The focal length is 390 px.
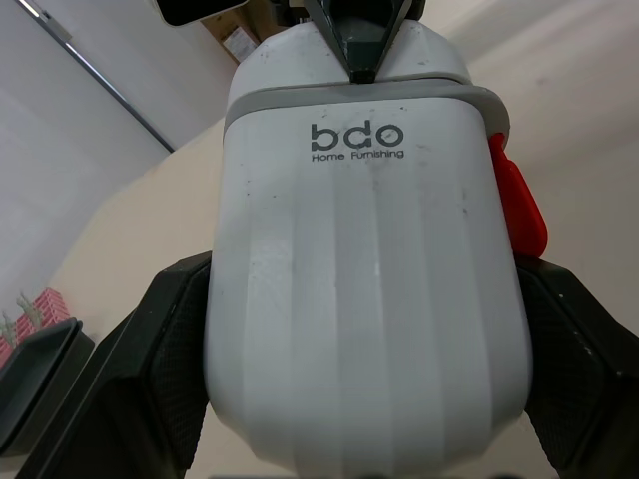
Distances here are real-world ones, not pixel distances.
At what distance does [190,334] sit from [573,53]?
10.98 inches

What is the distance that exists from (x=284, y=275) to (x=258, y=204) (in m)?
0.017

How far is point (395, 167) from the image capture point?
0.254ft

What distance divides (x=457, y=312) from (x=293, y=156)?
0.044 metres

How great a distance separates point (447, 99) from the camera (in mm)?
85

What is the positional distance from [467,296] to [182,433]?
0.055 m

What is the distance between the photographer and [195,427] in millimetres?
72

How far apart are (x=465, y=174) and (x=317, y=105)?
0.035 m

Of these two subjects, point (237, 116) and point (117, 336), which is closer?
point (117, 336)

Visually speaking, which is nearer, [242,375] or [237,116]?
[242,375]

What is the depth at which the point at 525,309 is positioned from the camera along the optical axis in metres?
0.076

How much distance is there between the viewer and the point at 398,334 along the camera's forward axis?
0.212 feet

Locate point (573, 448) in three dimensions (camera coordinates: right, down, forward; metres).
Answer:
(0.041, 0.034, 0.063)

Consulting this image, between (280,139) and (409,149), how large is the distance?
27 millimetres

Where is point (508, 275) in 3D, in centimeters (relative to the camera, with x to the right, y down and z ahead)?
(3.4, 0.6, 7.1)

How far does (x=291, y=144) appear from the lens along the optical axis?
0.273 ft

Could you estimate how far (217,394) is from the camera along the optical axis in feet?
0.223

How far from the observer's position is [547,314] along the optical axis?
2.69 inches

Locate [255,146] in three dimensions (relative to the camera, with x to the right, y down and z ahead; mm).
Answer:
(-14, -21, 86)

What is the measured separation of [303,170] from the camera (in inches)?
3.13
